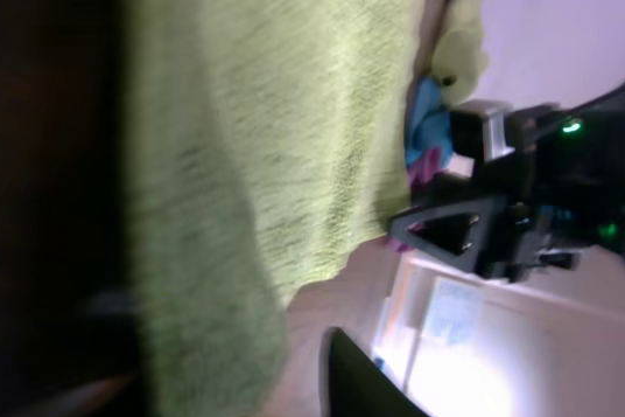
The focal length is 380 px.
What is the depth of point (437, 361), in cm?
330.5
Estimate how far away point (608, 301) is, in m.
2.961
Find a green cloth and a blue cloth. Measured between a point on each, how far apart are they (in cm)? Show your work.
Green cloth: at (268, 80), depth ≈ 9.6 cm
Blue cloth: at (429, 130), depth ≈ 50.8 cm
Difference in the image plane ≈ 24.2 cm
Depth difference = 50.8 - 9.6 = 41.2 cm
Straight-line distance = √(difference in the image plane² + depth difference²) = √(24.2² + 41.2²) = 47.8 cm
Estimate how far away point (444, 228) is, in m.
0.305
